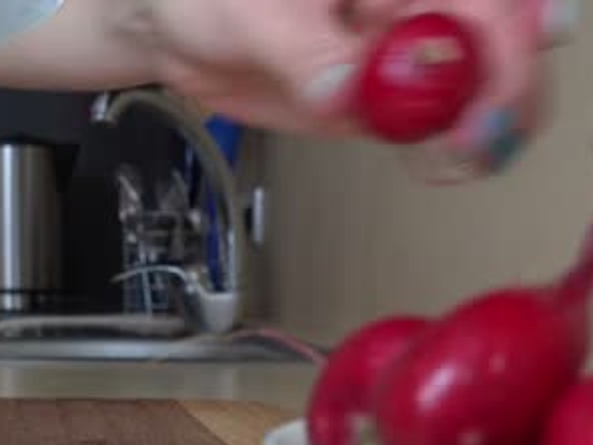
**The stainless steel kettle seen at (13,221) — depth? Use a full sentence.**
The stainless steel kettle seen at (13,221) has a depth from the camera of 2.41 m.

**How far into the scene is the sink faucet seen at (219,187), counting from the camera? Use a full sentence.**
In camera coordinates, the sink faucet seen at (219,187) has a depth of 2.00 m.

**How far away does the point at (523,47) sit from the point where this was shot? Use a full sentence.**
The depth of the point at (523,47) is 1.02 m.

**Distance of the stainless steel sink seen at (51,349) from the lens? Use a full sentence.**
The distance from the camera to the stainless steel sink seen at (51,349) comes out to 1.91 m.

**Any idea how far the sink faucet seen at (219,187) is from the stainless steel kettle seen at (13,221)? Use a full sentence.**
Measured in 3D, the distance from the sink faucet seen at (219,187) to the stainless steel kettle seen at (13,221) is 0.47 m.

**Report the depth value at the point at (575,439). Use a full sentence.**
The point at (575,439) lies at roughly 0.88 m from the camera.

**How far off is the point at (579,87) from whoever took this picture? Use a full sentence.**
Along the camera's viewing axis, the point at (579,87) is 1.29 m out.

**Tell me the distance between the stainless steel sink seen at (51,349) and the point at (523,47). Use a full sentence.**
The estimated distance from the point at (523,47) to the stainless steel sink seen at (51,349) is 0.95 m.

